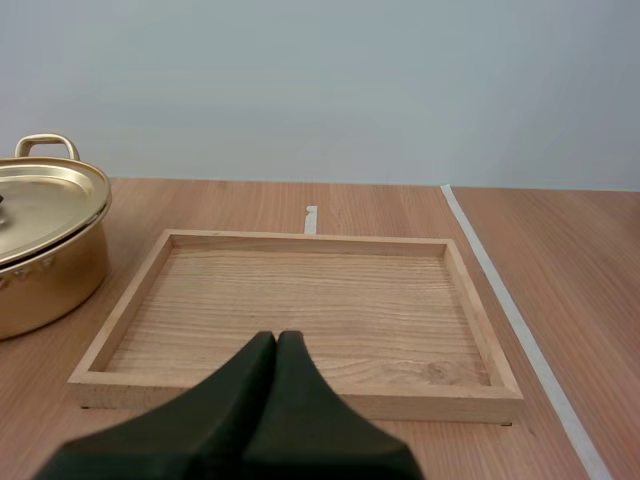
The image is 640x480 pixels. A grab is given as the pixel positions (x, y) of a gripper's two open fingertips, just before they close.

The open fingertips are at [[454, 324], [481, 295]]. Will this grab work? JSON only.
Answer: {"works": false, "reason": "off_balance"}

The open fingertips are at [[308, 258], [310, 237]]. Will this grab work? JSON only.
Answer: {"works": true}

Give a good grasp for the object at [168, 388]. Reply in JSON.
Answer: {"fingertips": [[336, 266], [363, 234]]}

